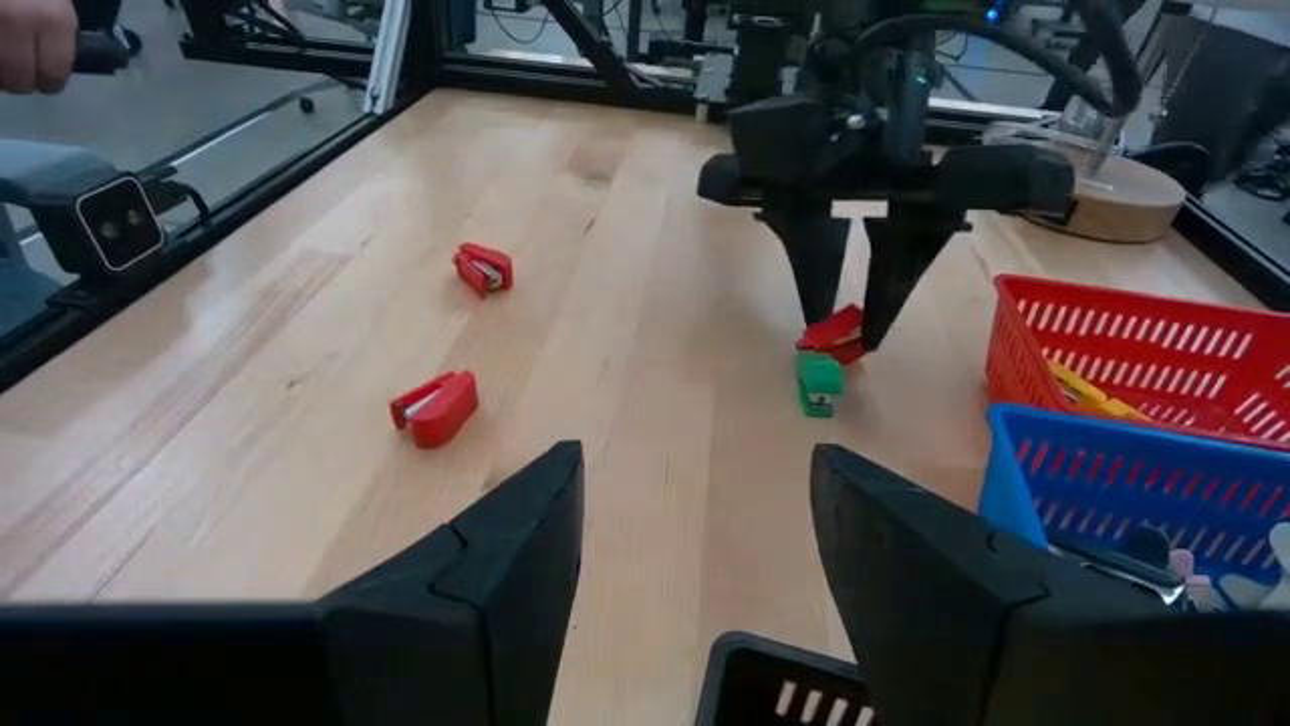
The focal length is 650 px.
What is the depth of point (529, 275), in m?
0.415
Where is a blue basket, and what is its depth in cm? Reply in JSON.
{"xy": [1091, 476], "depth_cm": 25.7}
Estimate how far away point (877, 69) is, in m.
0.296
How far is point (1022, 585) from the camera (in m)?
0.061
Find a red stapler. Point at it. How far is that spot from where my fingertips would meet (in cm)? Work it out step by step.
Where the fingertips would meet: pixel (703, 472), depth ≈ 10.9 cm
Red stapler: pixel (432, 410), depth ≈ 28.7 cm
Forward = object depth − fingertip depth = 28.7 − 10.9 = 17.8 cm
Right of the fingertips ≈ -10.2 cm
Down from the fingertips ≈ 0.3 cm
Total distance = √(forward² + right² + down²) = √(17.8² + (-10.2)² + 0.3²) = 20.5 cm
